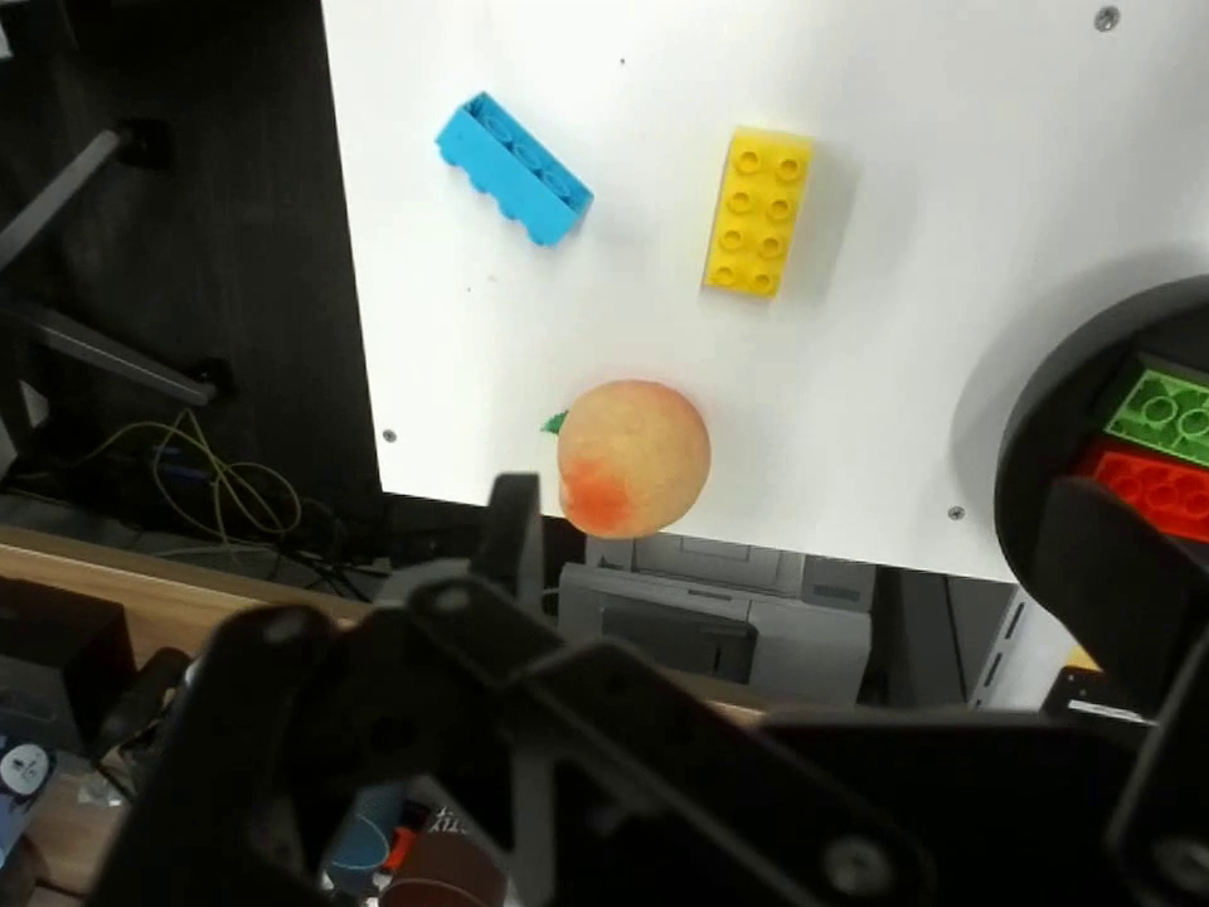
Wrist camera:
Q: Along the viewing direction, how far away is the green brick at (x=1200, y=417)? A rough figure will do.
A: 395 millimeters
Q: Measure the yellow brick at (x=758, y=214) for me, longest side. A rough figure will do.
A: 67 millimeters
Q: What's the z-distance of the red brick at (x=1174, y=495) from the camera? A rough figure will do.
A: 412 millimeters
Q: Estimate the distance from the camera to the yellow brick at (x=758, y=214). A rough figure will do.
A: 380 millimeters
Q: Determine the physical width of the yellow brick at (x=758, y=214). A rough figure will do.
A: 32 millimeters
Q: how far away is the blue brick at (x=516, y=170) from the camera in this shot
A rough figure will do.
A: 379 millimeters
